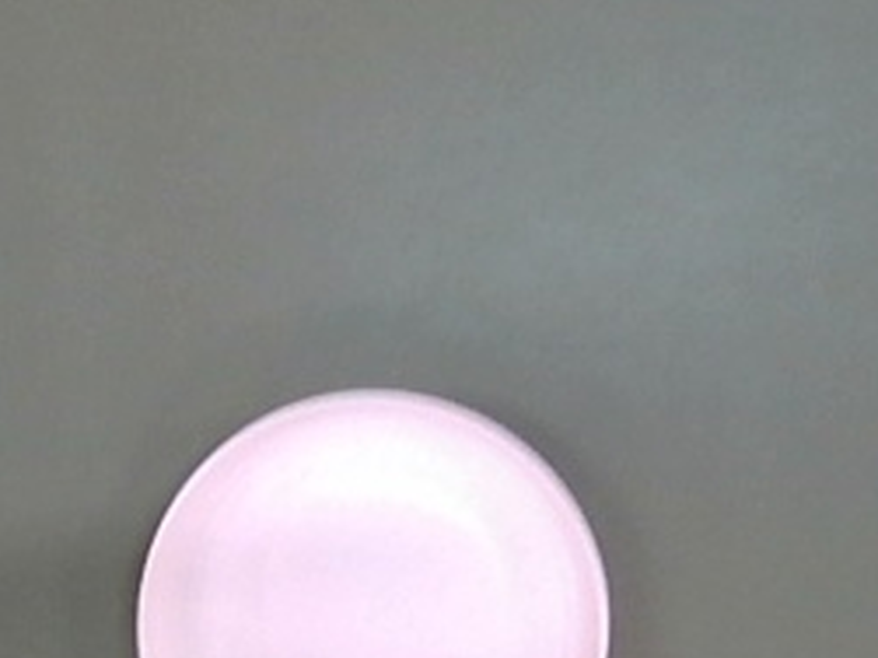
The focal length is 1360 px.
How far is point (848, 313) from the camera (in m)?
0.580
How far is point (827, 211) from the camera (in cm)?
57.8
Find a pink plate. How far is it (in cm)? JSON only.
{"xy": [372, 607], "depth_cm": 58.7}
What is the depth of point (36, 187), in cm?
58.3
